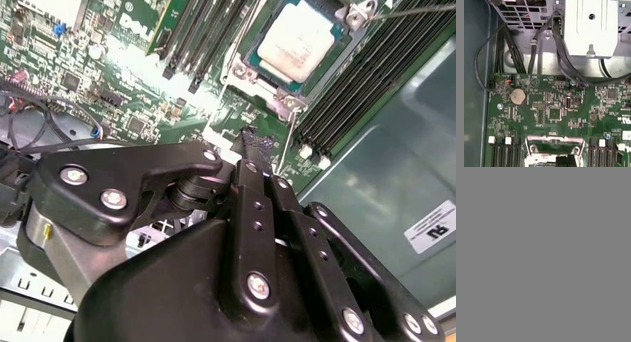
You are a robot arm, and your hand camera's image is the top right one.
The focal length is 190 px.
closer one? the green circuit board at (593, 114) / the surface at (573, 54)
surface at (573, 54)
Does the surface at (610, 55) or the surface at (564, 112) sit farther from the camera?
surface at (564, 112)
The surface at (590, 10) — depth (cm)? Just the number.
16.6
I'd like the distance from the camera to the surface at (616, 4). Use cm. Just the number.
16.6
